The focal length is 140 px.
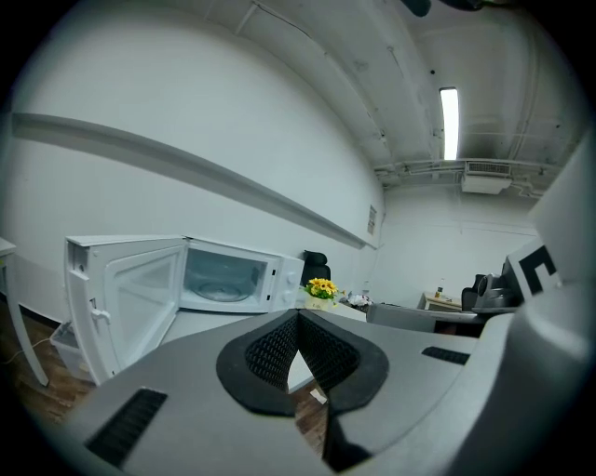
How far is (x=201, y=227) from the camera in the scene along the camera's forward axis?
925mm

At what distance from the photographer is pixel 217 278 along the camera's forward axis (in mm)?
653

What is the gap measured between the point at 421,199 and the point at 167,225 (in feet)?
13.89

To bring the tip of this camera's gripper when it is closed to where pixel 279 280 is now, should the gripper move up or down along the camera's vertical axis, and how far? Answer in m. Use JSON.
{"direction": "down", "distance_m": 0.098}

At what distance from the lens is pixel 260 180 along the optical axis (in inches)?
41.01

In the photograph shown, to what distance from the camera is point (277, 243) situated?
1.40 metres

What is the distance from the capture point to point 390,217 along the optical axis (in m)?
3.05

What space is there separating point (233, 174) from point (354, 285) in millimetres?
2830

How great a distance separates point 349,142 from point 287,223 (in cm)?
174.2

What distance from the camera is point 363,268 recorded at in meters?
2.91

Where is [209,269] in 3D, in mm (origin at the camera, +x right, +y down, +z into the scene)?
(-444, 146, 635)

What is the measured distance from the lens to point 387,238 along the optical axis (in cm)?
301.6

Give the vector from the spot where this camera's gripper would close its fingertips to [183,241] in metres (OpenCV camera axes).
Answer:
(-0.340, -0.051, 0.234)

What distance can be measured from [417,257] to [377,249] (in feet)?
3.05

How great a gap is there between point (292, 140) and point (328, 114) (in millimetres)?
930

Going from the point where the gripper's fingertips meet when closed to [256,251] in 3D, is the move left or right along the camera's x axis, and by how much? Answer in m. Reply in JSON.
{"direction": "left", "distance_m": 0.158}

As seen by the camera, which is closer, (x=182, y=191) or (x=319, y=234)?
(x=182, y=191)

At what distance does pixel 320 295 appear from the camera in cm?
67.7

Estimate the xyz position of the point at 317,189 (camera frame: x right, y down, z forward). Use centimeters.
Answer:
(21.0, -56.8, 149.3)

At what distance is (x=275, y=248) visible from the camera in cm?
139.3

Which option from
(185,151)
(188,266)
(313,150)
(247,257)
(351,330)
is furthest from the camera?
(313,150)

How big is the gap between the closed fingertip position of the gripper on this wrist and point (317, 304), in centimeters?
63.4

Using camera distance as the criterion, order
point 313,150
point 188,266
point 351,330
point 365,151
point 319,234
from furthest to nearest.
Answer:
point 365,151, point 319,234, point 313,150, point 188,266, point 351,330

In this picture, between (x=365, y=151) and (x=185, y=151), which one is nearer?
(x=185, y=151)

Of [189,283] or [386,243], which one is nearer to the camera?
[189,283]

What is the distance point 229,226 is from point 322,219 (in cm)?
109.6

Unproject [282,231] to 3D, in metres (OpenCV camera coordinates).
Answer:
(-0.159, -0.086, 1.429)
